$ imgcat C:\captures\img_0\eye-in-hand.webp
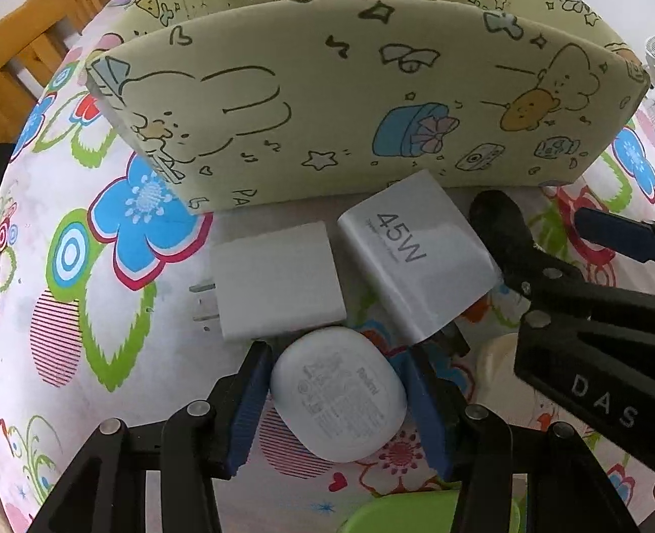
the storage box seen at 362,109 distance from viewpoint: 0.082 metres.
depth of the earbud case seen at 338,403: 0.099 metres.
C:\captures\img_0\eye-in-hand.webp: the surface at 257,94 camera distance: 0.072 metres.
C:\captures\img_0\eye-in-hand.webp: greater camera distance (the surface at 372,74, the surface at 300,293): The surface at 300,293.
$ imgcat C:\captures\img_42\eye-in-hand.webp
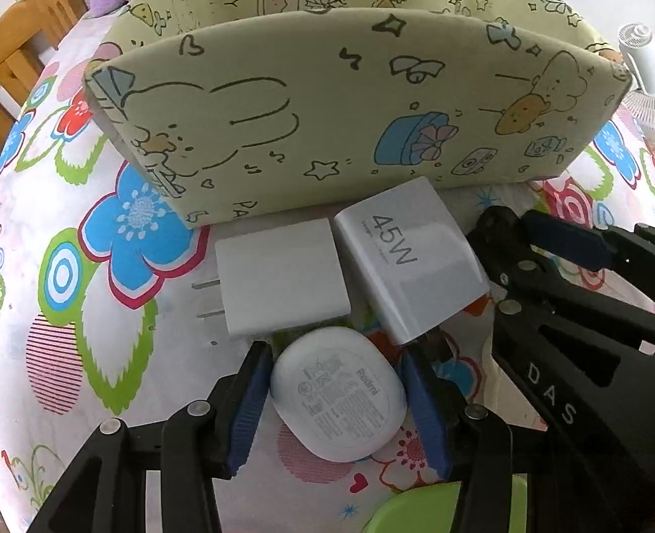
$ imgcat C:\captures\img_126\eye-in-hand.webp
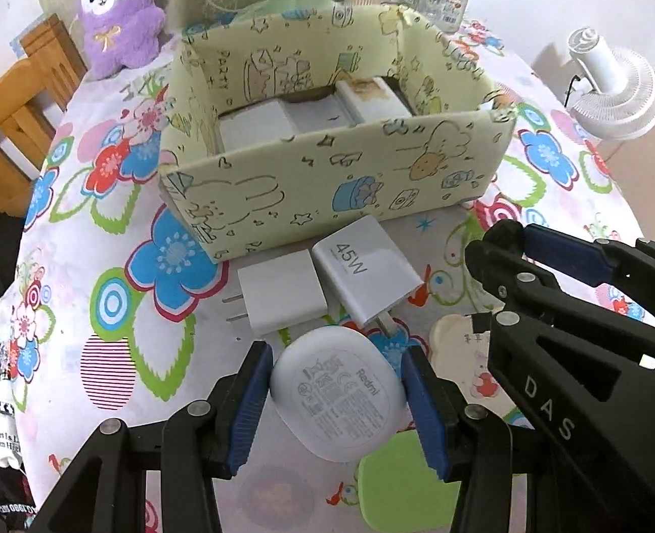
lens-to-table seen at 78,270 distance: 0.204 metres.
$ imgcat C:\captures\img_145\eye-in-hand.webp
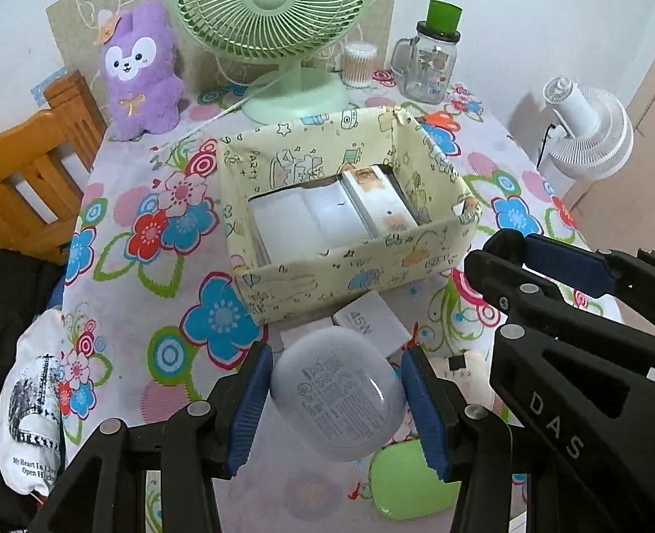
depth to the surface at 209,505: 0.045 metres.
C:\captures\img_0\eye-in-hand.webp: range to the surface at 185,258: 0.137 metres.
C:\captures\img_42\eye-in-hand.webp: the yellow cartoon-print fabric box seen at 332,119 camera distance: 0.082 metres.
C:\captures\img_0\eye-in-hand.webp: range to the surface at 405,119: 0.087 metres.
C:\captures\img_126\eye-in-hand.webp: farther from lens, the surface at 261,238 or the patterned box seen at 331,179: The surface at 261,238.
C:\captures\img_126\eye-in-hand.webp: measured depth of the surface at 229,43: 0.183 metres.
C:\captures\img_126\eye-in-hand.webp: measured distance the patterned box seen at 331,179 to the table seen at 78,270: 0.227 metres.
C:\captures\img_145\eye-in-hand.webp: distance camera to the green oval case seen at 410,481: 0.208 metres.
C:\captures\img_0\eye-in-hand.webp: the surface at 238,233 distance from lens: 0.139 metres.
